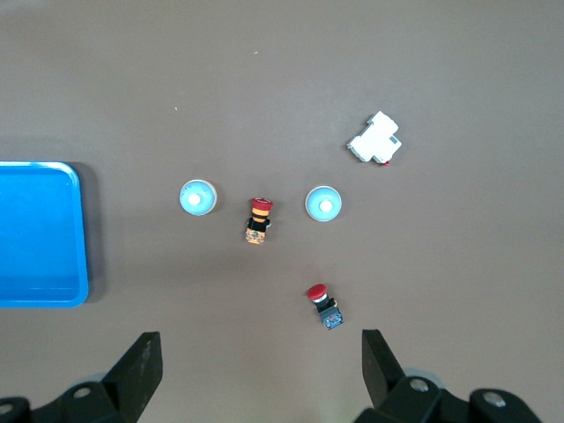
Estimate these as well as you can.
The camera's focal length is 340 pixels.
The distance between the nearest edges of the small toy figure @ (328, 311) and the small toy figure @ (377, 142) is 0.234m.
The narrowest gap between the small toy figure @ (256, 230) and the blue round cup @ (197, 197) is 0.063m.
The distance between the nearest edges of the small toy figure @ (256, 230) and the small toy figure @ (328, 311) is 0.128m.
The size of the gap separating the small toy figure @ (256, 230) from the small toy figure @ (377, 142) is 0.159m.
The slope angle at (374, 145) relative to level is 1°.
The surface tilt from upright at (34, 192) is 89°.
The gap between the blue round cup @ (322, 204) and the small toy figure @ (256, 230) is 0.059m.
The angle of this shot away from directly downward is 9°.
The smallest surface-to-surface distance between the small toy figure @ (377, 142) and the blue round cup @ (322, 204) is 0.068m.
